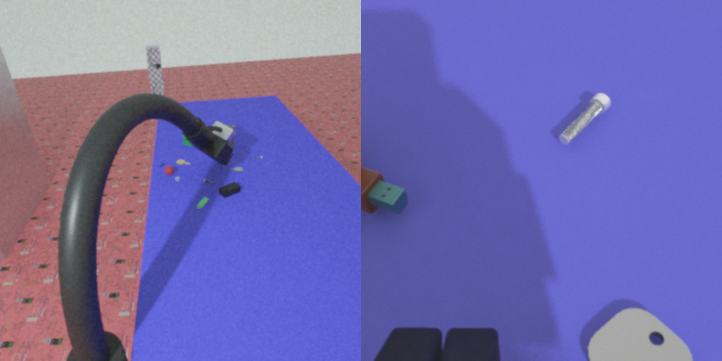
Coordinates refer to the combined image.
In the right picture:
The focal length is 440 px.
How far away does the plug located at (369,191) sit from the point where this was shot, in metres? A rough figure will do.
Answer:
Approximately 0.16 m.
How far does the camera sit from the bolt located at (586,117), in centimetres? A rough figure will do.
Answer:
It's about 18 cm away.
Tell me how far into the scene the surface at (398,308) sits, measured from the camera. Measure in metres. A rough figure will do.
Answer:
I'd say 0.14 m.
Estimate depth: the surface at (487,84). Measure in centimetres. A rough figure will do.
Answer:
Its depth is about 21 cm.
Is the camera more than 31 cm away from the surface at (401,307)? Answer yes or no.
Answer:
no
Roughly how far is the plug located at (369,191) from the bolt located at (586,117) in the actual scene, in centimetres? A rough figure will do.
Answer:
Straight line: 9 cm.
